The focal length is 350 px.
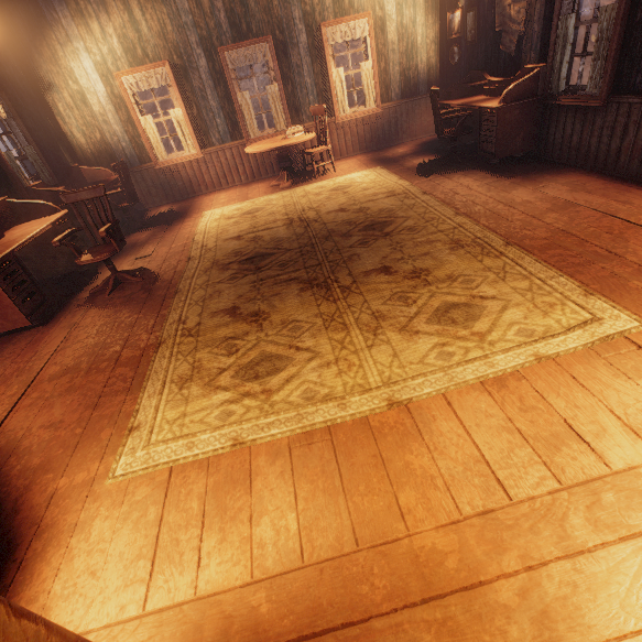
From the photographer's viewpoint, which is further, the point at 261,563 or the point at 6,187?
the point at 6,187

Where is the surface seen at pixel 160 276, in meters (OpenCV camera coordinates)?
(-2.10, -0.58, 4.60)

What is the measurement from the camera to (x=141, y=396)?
8.85ft

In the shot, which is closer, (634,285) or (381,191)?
(634,285)

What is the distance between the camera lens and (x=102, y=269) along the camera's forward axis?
5289 mm

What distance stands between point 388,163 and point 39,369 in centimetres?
642

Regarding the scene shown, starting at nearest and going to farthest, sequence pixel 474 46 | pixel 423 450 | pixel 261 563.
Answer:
pixel 261 563 < pixel 423 450 < pixel 474 46

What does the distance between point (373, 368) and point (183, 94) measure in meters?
7.32

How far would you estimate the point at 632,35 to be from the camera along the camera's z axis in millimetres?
3669

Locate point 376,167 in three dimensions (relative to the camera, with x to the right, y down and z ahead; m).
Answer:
(1.05, -2.94, 6.69)

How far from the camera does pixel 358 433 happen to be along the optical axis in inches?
81.9

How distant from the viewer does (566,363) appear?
2.17m

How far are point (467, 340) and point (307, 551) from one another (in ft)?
5.37

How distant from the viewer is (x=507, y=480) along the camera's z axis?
1.70 meters

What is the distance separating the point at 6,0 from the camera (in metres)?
5.85

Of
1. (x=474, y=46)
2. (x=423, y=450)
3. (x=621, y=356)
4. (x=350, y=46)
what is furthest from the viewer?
(x=350, y=46)

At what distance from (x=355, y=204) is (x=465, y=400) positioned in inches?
149

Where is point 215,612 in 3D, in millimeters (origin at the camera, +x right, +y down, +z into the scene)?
(-448, 1234, 1518)

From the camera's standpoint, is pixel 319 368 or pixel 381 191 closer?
pixel 319 368

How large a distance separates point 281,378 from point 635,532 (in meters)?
1.96

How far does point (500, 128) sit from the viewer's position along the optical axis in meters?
5.09

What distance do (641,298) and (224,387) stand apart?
3.05 m

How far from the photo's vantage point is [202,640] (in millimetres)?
1453
